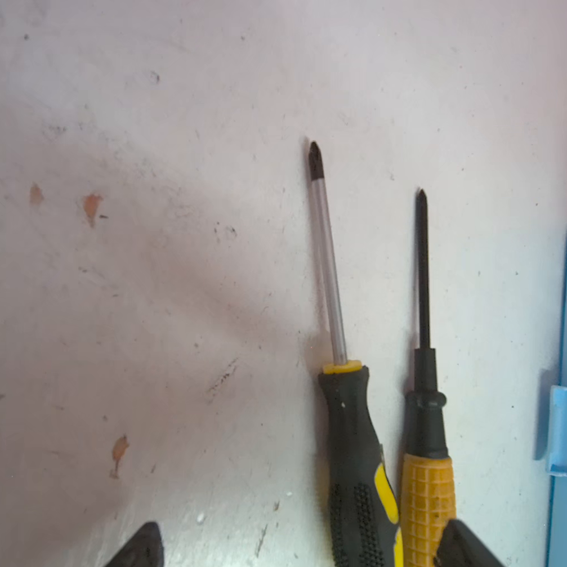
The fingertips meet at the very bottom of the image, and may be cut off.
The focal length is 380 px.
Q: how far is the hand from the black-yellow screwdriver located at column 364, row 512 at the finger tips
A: 4.0 centimetres
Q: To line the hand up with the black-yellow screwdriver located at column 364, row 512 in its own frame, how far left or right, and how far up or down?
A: right 2.3 centimetres, then down 2.0 centimetres
